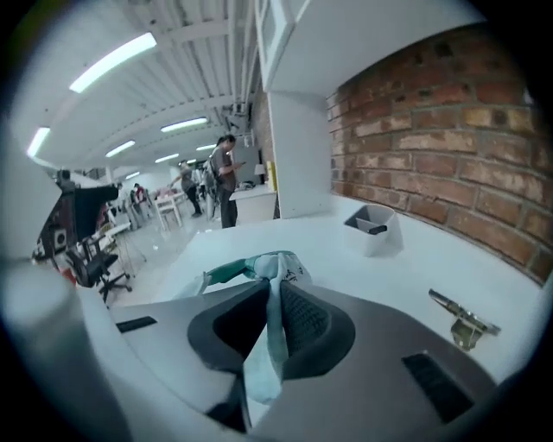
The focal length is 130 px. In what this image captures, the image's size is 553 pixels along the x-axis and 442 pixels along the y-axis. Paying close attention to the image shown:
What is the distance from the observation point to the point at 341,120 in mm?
449

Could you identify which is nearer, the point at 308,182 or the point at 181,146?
the point at 308,182

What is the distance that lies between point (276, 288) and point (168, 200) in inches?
145.44

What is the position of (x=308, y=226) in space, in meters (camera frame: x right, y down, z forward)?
(0.113, 0.031, 0.453)

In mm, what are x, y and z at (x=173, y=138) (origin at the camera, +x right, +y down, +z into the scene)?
(-3102, -2400, 2964)

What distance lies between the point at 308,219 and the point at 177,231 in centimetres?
310.5

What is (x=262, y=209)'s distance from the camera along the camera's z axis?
141.7 cm

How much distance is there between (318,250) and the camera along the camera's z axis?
316 millimetres

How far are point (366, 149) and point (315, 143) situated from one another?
195mm

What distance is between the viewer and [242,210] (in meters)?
1.388

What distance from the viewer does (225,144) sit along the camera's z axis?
1.558m

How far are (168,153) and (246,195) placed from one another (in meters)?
3.776

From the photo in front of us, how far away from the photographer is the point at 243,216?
141.2 centimetres

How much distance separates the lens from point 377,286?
7.26 inches

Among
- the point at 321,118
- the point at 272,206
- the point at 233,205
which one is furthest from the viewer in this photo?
the point at 233,205

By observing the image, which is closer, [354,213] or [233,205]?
[354,213]

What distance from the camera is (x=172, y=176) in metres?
3.337

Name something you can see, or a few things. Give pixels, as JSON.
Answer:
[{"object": "zipper pouch", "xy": [259, 269]}]
